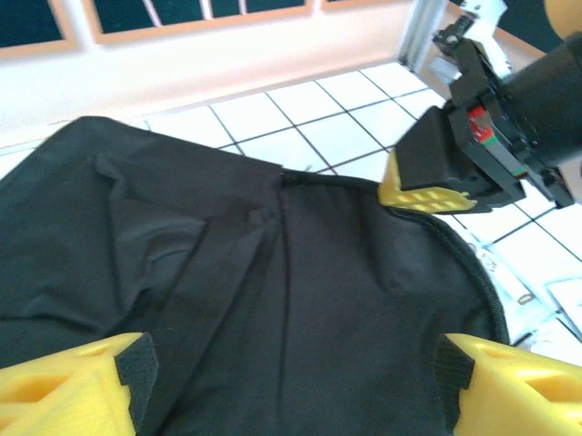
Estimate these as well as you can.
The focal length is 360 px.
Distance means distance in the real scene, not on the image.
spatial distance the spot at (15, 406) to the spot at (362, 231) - 0.317 m.
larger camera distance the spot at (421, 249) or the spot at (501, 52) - The spot at (421, 249).
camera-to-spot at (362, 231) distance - 0.353 m.
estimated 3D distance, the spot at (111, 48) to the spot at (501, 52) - 0.456 m.
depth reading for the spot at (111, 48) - 0.468 m.
